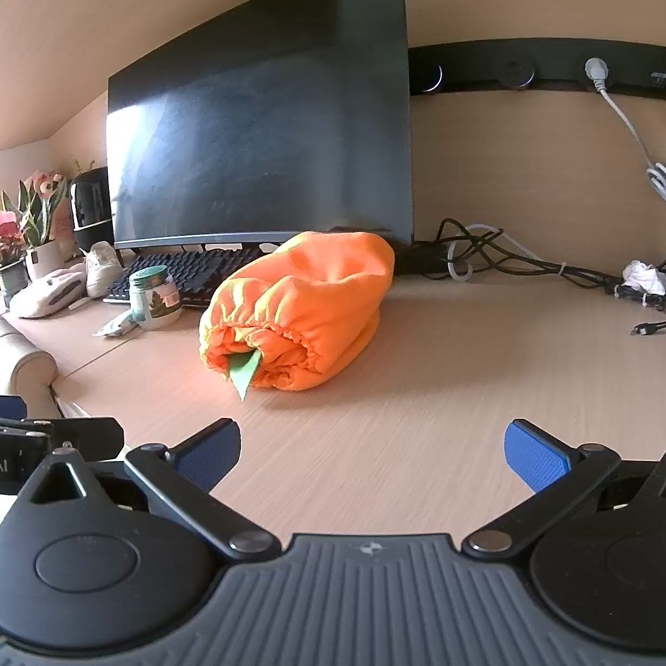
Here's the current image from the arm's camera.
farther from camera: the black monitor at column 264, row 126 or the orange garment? the black monitor
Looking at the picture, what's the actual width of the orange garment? around 17.5 cm
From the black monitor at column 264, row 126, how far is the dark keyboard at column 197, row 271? around 25.8 cm
